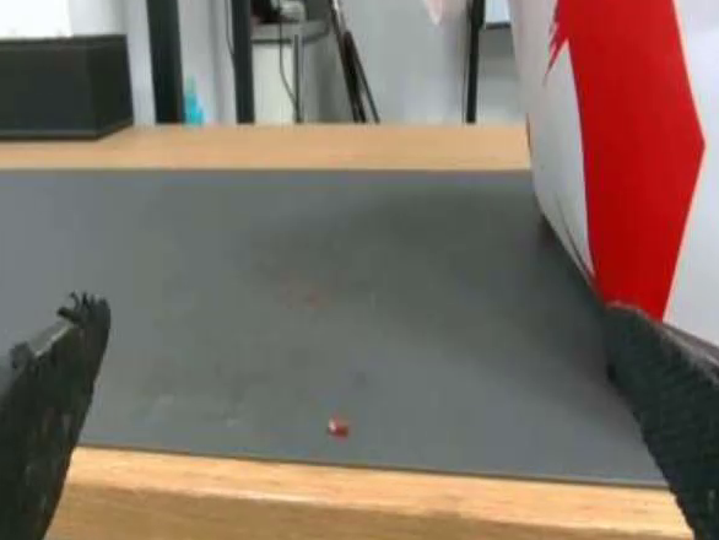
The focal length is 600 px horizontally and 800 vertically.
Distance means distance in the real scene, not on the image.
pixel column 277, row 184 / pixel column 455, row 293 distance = 25.4 centimeters.
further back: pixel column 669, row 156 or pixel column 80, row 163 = Pixel column 80, row 163.
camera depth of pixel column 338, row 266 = 39.3 centimeters.
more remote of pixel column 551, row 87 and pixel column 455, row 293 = Pixel column 455, row 293.
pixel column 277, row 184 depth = 56.3 centimeters.
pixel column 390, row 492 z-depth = 22.5 centimeters.
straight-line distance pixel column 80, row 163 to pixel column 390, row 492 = 54.8 centimeters.
